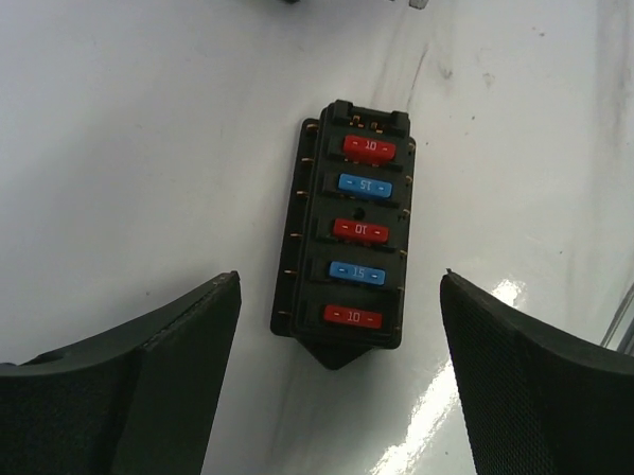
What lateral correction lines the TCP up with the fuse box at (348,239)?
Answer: Best guess: 9 mm right.
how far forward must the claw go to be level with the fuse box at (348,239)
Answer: Estimated 10 mm.
